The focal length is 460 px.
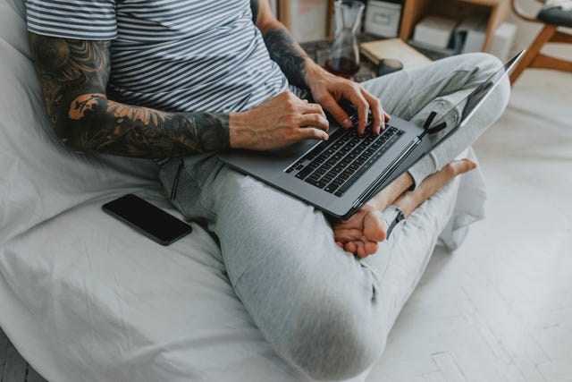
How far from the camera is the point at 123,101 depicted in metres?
0.95

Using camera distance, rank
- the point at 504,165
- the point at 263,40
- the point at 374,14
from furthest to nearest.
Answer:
the point at 374,14
the point at 504,165
the point at 263,40

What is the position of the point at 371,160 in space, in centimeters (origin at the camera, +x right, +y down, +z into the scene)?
(17, -6, 91)

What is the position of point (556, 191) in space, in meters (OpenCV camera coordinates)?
(0.95, 0.00, 1.62)

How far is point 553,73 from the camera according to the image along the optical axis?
235 centimetres

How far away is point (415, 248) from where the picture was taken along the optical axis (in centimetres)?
95

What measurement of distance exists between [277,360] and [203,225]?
0.31 m

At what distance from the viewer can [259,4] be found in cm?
128

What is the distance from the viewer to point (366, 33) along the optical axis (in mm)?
2016

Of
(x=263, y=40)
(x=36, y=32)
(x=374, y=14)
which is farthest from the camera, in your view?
(x=374, y=14)

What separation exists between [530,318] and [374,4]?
1.45 m

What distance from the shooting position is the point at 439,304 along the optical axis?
48.1 inches

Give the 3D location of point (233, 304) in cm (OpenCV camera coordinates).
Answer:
(-9, 19, 78)

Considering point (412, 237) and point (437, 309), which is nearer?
point (412, 237)

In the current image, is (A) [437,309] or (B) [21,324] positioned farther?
(A) [437,309]

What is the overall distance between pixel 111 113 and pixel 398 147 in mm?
562

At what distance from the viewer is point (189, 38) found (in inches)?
37.1

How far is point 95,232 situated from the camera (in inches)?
33.9

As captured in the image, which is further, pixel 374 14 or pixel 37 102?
pixel 374 14

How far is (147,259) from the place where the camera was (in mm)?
818

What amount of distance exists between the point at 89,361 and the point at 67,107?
1.44ft

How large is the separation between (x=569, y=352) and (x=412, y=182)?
599 mm

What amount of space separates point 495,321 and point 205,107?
2.93 ft
